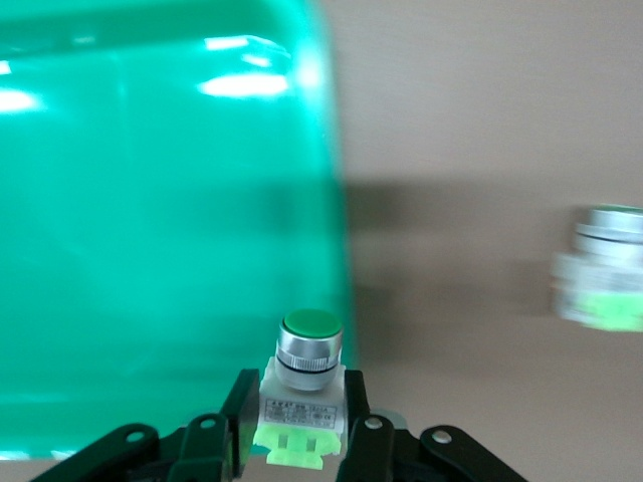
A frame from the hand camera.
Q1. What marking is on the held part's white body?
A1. A grey label with small dark print

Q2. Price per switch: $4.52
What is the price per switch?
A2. The price per switch is $4.52.

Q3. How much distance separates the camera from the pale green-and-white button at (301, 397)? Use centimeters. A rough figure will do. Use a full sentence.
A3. The depth at the pale green-and-white button at (301, 397) is 15 cm.

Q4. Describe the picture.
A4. A black gripper holds a green-topped push button near a shiny green tray, with a similar blurred part to the right on a plain greyish-beige surface.

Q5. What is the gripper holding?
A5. It is holding a push-button switch with a round green top.

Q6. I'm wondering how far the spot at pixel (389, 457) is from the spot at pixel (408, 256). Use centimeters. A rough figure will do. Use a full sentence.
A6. In the real scene, the spot at pixel (408, 256) and the spot at pixel (389, 457) are separated by 14 cm, point to point.

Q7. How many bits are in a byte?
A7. Eight bits

